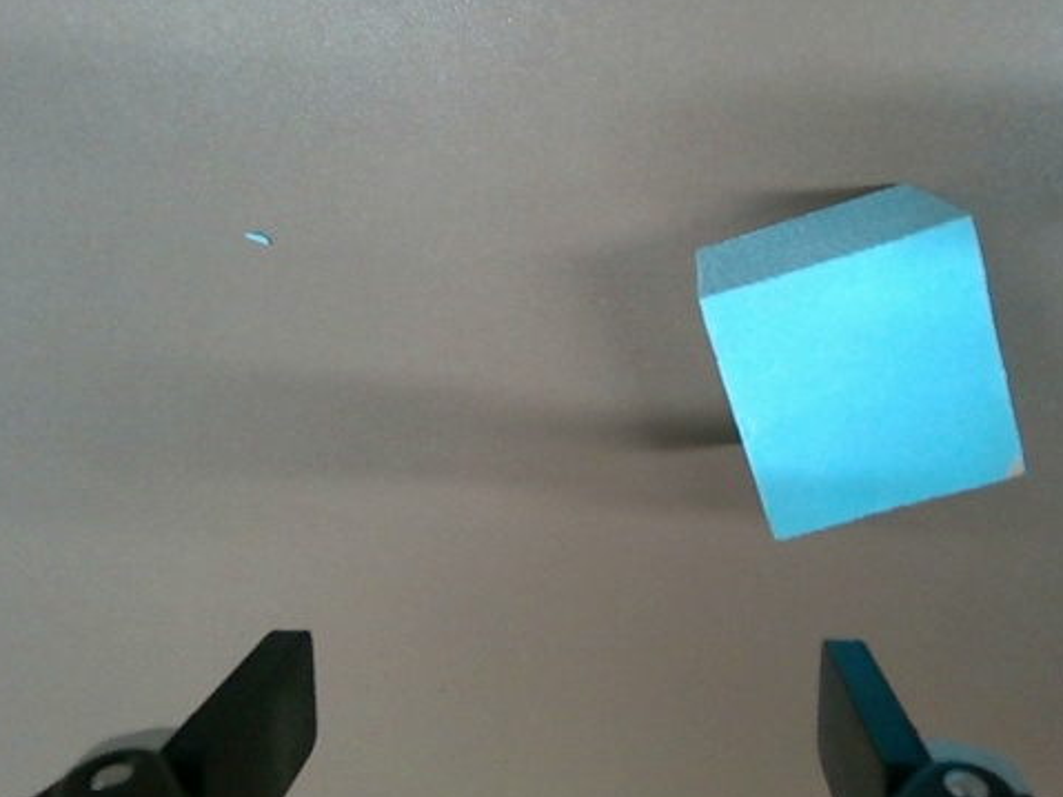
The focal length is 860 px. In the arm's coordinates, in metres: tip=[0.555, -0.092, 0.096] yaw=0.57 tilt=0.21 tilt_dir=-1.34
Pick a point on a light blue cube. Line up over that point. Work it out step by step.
Light blue cube: at (862, 360)
Spot straight below the gripper: (610, 466)
Error right in the image ≈ 0.060 m
Error up in the image ≈ 0.052 m
Image right, in the arm's axes = (cos(yaw), sin(yaw)) = (cos(0.57), sin(0.57)) = (0.842, 0.540)
Image up, in the arm's axes = (-sin(yaw), cos(yaw)) = (-0.540, 0.842)
Move = error right × image right + error up × image up = 0.060 × (0.842, 0.540) + 0.052 × (-0.540, 0.842) = (0.022, 0.076) m
Target = tip + move = (0.555, -0.092) + (0.022, 0.076) = (0.577, -0.016) m
Length of the move = √(0.022² + 0.076²) = 0.079 m
Lined up to begin with (within 0.02 m)? 0.079 ≥ 0.02, so no
